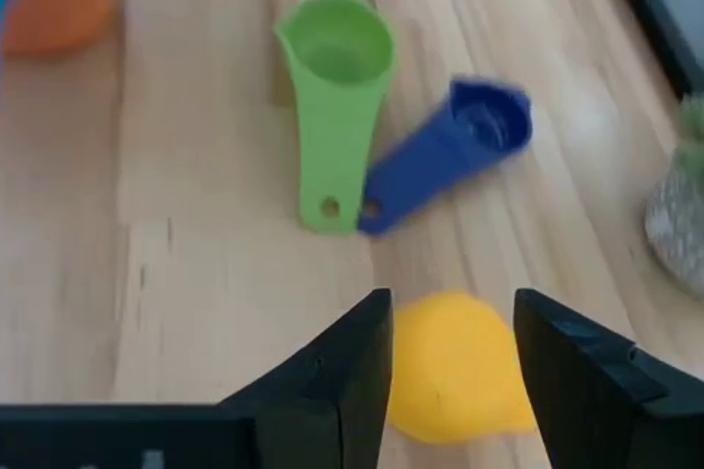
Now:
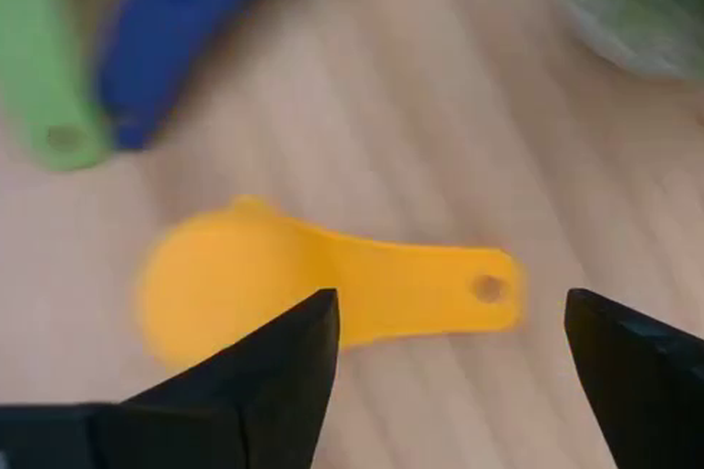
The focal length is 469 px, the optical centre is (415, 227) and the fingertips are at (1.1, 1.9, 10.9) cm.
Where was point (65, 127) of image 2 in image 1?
[335, 200]
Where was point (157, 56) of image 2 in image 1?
[417, 180]
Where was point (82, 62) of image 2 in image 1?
[365, 164]
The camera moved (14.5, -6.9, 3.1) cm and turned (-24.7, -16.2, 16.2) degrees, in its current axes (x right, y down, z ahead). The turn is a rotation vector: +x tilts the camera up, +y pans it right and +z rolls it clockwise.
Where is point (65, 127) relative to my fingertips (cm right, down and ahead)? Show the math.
Match in image 1: (335, 200)
Lens distortion: small
Corrected for the turn = (335, 200) rotated by (24.7, 16.2, -16.2) degrees = (431, -11)
Parallax in x = 431 − 65 = 366 px
Pixels from centre = 431 − 415 = 16 px
Depth = (focal length × move right − pixels from centre × move ahead) / parallax = (469 × 14.5 − 16 × 3.1) / 366 = (6800.5 − 49.6) / 366 = 6750.9 / 366 = 18.4 cm
Right of the camera ≈ -13.9 cm
Down from the camera ≈ -4.0 cm
From the fingertips = (right, down, depth) − fingertips = (-13.9, -4.0, 18.4) − (1.1, 1.9, 10.9) = (-15.0, -5.9, 7.5) cm
Between the fingers? no
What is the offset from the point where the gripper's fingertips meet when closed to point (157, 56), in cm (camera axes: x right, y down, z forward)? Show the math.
Match in image 1: (417, 180)
Lens distortion: small
Corrected for the turn = (417, 180) rotated by (24.7, 16.2, -16.2) degrees = (516, -74)
Parallax in x = 516 − 157 = 359 px
Pixels from centre = 516 − 415 = 101 px
Depth = (focal length × move right − pixels from centre × move ahead) / parallax = (469 × 14.5 − 101 × 3.1) / 359 = (6800.5 − 313.1) / 359 = 6487.4 / 359 = 18.1 cm
Right of the camera ≈ -10.1 cm
Down from the camera ≈ -6.7 cm
From the fingertips = (right, down, depth) − fingertips = (-10.1, -6.7, 18.1) − (1.1, 1.9, 10.9) = (-11.2, -8.6, 7.2) cm
Between the fingers? no
